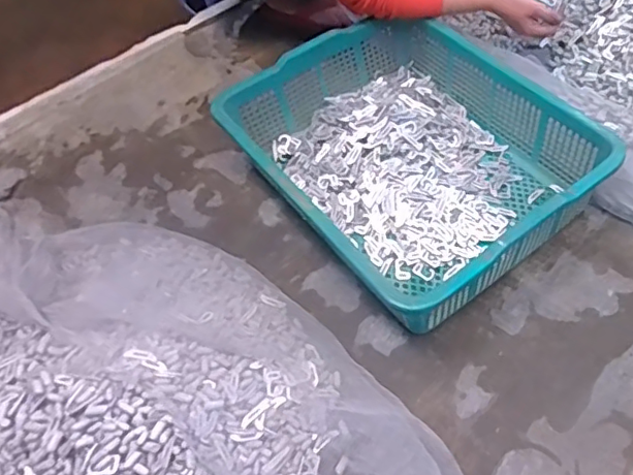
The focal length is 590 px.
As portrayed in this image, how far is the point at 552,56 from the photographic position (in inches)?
39.21

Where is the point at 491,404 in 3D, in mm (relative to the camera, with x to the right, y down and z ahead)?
(205, 196, 666)

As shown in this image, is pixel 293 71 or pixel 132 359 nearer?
pixel 132 359

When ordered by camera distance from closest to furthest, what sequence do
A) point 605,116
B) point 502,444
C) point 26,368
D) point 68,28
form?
point 502,444, point 26,368, point 605,116, point 68,28

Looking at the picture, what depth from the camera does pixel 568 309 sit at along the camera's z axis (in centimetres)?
71.5

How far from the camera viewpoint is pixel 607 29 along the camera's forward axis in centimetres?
93.9

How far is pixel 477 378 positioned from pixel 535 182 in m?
0.33

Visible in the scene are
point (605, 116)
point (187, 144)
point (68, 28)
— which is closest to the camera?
point (605, 116)

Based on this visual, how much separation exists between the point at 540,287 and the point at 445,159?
0.801 ft

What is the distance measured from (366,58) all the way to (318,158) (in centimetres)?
21.2

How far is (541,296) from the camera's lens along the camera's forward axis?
2.402 ft

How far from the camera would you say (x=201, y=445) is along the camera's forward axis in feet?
2.10

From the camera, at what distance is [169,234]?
889 mm

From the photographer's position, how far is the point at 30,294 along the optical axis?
0.74m

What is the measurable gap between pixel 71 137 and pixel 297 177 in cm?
41.9

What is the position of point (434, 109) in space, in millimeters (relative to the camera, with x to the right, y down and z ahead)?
(188, -202, 919)

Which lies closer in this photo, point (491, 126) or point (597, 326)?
point (597, 326)

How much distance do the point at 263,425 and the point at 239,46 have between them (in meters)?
0.76

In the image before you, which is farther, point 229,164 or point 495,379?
point 229,164

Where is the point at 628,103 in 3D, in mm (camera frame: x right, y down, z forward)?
(498, -215, 879)

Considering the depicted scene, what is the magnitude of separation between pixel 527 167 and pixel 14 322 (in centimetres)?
72.2

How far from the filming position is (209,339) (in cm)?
74.2

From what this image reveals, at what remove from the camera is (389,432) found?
575 millimetres
